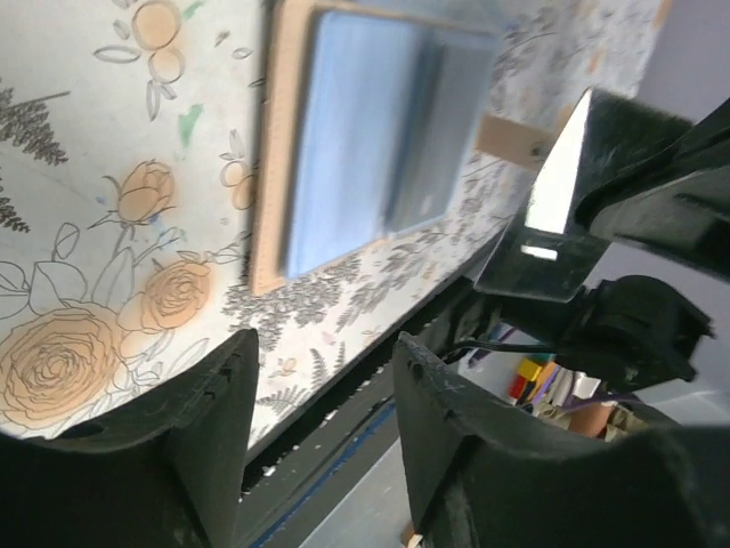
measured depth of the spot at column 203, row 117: 5.6 in
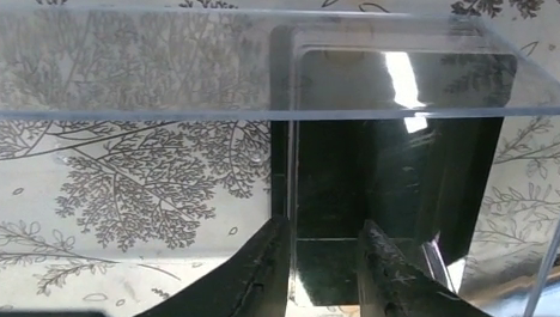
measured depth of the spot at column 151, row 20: 5.5 in
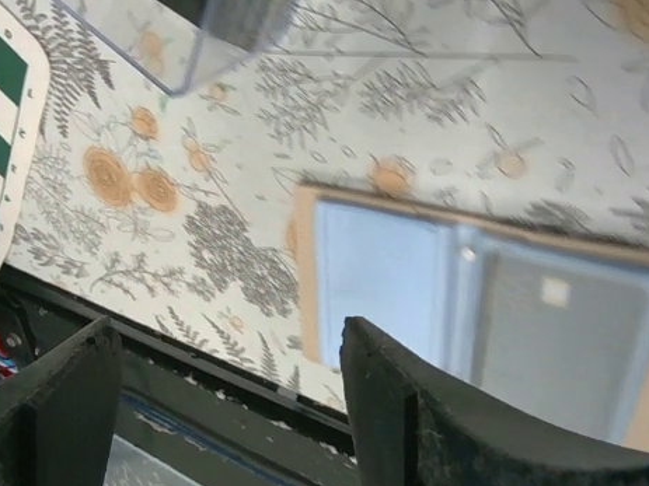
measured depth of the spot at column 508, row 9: 8.1 in
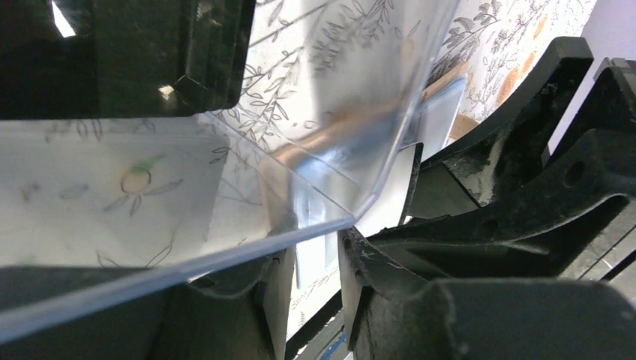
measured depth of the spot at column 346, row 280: 3.6 in
